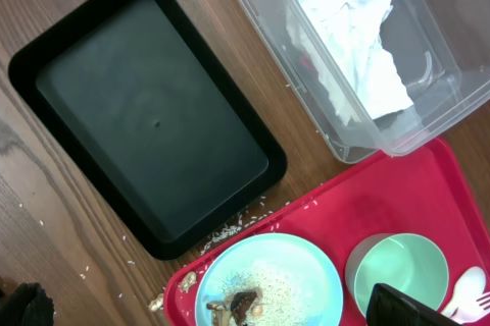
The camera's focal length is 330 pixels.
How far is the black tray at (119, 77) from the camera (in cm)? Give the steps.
Actual span ≈ 20.8 cm
Edge pixels: (80, 167), (220, 63)
Span in the image = √((220 − 80)² + (167 − 63)²) = 174 px
Distance from the camera = focal length × actual span / span in the image = 330 × 20.8 / 174 = 39.4 cm
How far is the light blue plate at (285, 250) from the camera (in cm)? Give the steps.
Actual span ≈ 18.6 cm
Edge pixels: (196, 300), (342, 300)
Span in the image = 342 − 196 = 146 px
Distance from the camera = focal length × actual span / span in the image = 330 × 18.6 / 146 = 42.0 cm
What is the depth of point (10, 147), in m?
0.384
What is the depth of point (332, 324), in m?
0.425
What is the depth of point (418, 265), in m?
0.425
